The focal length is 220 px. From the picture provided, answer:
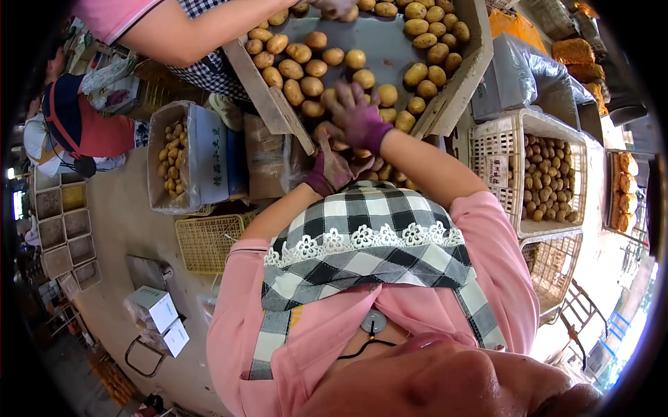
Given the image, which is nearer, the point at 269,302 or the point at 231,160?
the point at 269,302

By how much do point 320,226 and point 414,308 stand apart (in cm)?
13.2

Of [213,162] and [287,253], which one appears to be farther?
[213,162]

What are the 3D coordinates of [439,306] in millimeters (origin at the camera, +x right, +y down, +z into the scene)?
(90, 85, 157)

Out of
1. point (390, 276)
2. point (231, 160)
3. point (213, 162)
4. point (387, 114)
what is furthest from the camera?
point (231, 160)

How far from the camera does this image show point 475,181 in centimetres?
28.5

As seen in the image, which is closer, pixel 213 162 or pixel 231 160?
pixel 213 162

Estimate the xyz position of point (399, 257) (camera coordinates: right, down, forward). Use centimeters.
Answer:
(6.1, 4.6, 19.4)

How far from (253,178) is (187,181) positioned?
304mm

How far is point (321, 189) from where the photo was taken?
40.6 centimetres

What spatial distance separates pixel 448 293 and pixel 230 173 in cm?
98.2

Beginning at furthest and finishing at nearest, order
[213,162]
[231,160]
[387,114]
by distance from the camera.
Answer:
[231,160] → [213,162] → [387,114]

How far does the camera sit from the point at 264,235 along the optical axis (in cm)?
34.2

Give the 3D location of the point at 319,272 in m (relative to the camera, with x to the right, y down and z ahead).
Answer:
(-0.014, 0.060, 0.196)

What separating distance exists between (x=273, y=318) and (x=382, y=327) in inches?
3.87

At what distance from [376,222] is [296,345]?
6.05 inches

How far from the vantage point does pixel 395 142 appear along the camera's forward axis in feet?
1.078

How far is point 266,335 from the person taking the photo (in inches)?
6.44

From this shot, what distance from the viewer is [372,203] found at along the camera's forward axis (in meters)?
0.259

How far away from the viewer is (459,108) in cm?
34.6

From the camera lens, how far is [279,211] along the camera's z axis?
0.371 m

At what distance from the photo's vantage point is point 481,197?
0.864 feet

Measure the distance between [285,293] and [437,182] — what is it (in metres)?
0.259
